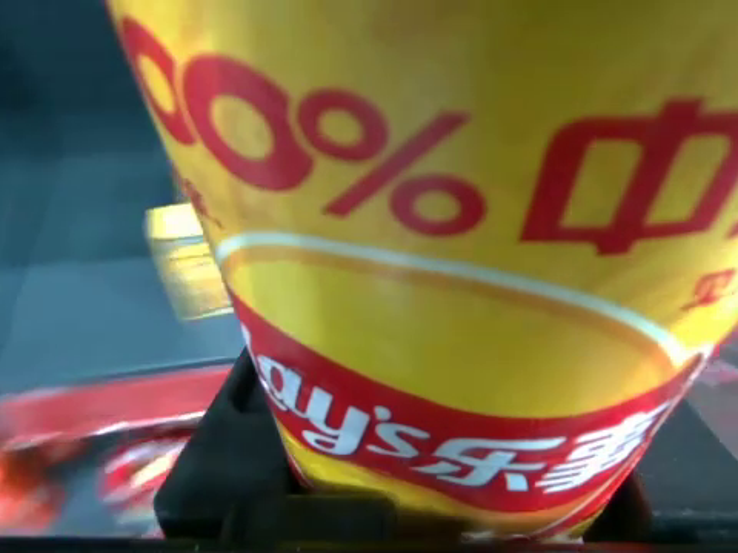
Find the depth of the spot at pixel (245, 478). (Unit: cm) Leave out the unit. 7.8
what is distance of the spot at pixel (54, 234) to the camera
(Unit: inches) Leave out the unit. 19.2
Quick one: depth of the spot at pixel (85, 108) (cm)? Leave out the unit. 52.5
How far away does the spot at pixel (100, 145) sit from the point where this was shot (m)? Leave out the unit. 0.558
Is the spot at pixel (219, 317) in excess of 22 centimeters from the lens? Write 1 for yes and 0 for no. 1
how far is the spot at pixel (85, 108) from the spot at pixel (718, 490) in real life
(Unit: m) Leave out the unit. 0.599
